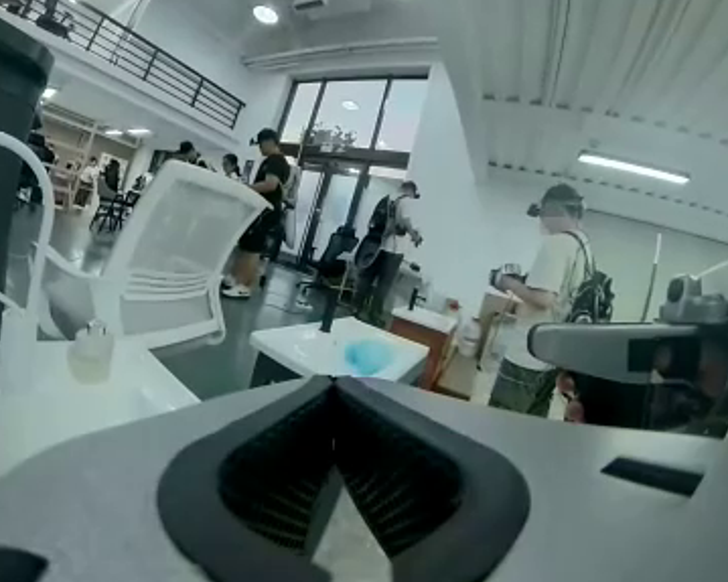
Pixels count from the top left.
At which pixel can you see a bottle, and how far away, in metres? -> [92, 353], 0.40 m
